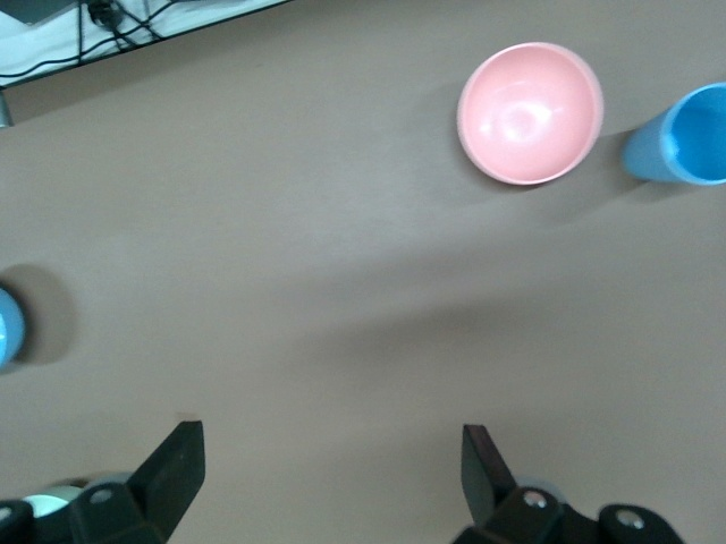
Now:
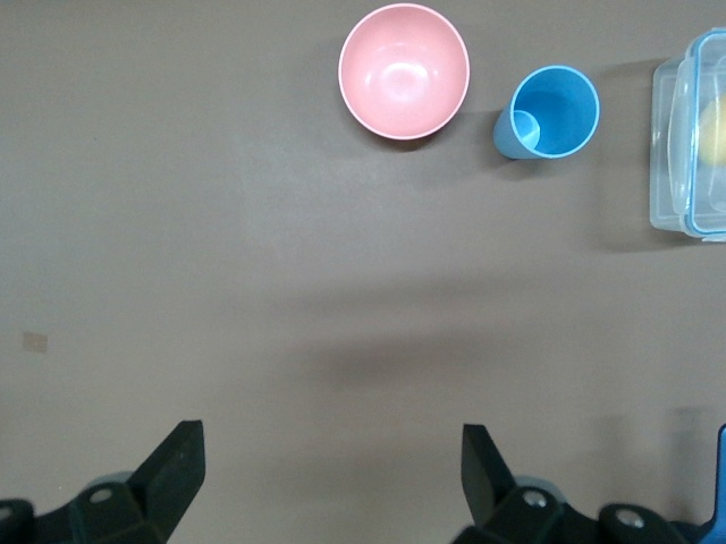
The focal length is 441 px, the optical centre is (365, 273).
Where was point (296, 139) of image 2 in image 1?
[415, 194]
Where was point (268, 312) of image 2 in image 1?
[405, 368]
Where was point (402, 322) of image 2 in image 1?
[545, 363]
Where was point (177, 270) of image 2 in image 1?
[311, 338]
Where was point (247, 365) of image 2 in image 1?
[391, 423]
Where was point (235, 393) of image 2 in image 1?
[381, 451]
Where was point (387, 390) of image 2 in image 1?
[536, 434]
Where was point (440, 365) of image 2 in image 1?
[591, 403]
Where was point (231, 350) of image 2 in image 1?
[373, 410]
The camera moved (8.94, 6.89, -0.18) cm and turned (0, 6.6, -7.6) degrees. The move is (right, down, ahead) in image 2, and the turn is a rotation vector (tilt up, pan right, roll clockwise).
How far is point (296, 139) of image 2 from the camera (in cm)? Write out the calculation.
Same point in image 1: (415, 194)
Lens distortion: small
Corrected for the turn = (415, 194) rotated by (0, -6.6, 7.6) degrees = (374, 199)
Shift in x = 374 - 296 = 78 px
Pixels from centre = 374 - 365 = 9 px
Depth = (focal length * move right - pixels from centre * move ahead) / shift = (441 * 8.94 - 9 * (-0.18)) / 78 = (3942.54 - (-1.62)) / 78 = 3944.16 / 78 = 50.6 cm
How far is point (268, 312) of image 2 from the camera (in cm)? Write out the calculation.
Same point in image 1: (405, 368)
Lens distortion: small
Corrected for the turn = (405, 368) rotated by (0, -6.6, 7.6) degrees = (341, 369)
Shift in x = 341 - 268 = 73 px
Pixels from centre = 341 - 365 = -24 px
Depth = (focal length * move right - pixels from centre * move ahead) / shift = (441 * 8.94 - (-24) * (-0.18)) / 73 = (3942.54 - 4.32) / 73 = 3938.22 / 73 = 53.9 cm
